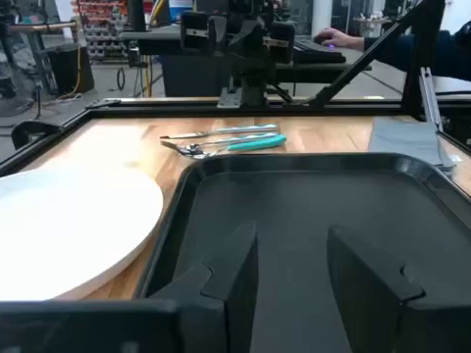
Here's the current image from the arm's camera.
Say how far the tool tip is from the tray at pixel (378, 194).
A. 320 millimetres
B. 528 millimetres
A.
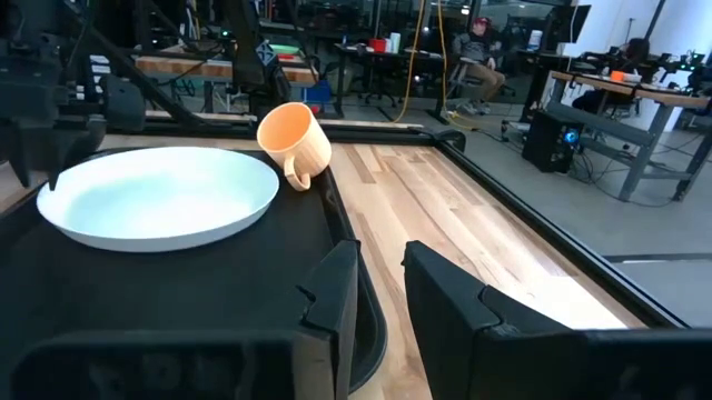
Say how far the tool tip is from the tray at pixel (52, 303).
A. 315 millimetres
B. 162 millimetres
A.
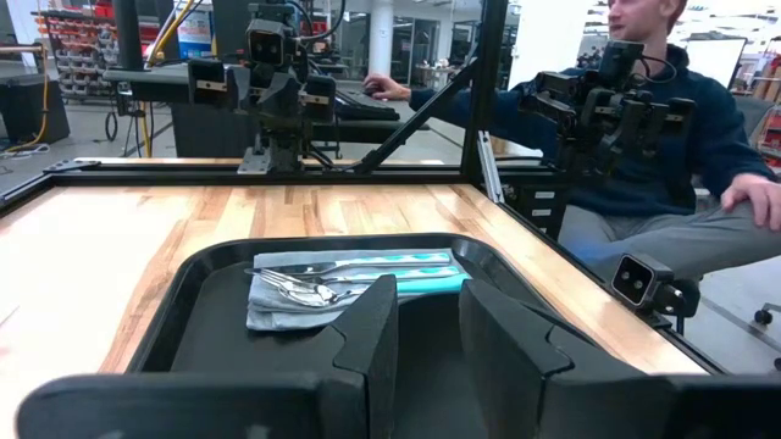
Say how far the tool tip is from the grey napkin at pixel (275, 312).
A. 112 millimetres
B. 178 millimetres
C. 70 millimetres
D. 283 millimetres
D.
